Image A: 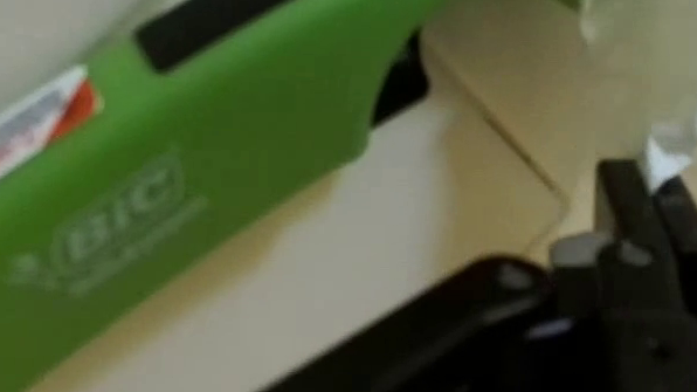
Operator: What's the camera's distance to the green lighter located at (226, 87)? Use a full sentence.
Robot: From the lens, the green lighter located at (226, 87) is about 0.128 m away.
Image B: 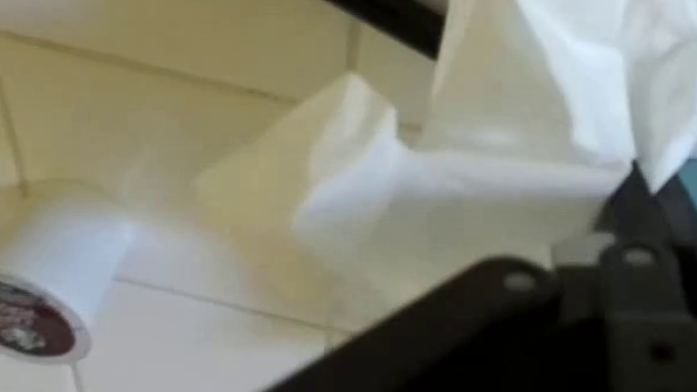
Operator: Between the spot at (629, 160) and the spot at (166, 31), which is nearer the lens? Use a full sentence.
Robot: Between the spot at (166, 31) and the spot at (629, 160), the one that comes first in depth is the spot at (629, 160).
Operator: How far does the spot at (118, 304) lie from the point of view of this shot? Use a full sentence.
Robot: The spot at (118, 304) appears at a camera distance of 0.368 m.
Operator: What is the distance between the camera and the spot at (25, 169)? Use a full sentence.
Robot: The camera is separated from the spot at (25, 169) by 0.319 m.
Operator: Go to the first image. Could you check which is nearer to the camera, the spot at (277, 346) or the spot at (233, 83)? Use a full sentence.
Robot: Of the spot at (233, 83) and the spot at (277, 346), the one nearer the lens is the spot at (233, 83).
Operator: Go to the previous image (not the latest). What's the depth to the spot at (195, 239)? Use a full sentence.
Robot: From the lens, the spot at (195, 239) is about 0.143 m away.
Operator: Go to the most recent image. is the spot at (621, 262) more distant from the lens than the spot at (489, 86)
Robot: no
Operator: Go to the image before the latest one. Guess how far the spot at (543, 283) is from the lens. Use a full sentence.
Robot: The spot at (543, 283) appears at a camera distance of 0.120 m.
